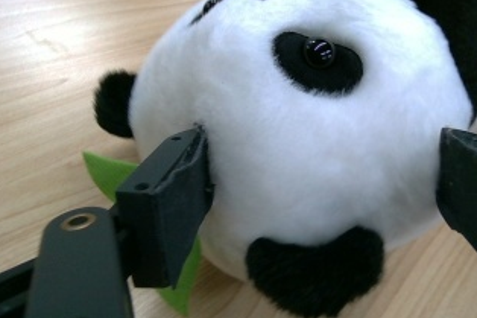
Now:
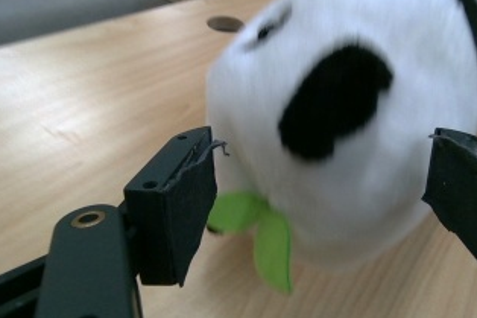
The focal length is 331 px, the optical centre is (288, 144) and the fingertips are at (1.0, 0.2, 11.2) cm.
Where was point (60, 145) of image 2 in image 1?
[42, 54]
